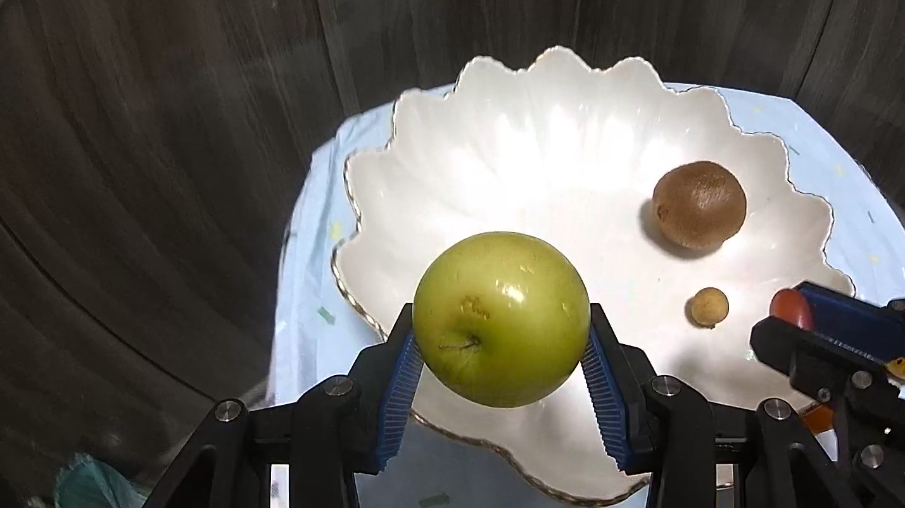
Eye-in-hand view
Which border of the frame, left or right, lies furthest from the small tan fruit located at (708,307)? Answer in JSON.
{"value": "left"}
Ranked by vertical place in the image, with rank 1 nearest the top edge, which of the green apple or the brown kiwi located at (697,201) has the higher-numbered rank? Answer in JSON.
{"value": "the green apple"}
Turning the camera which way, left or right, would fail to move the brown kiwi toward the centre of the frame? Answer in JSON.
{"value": "left"}
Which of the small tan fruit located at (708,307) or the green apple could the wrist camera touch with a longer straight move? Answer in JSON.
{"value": "the small tan fruit"}
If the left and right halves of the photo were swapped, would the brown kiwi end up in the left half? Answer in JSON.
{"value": "yes"}
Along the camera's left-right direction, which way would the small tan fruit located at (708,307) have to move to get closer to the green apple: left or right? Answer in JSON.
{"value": "left"}
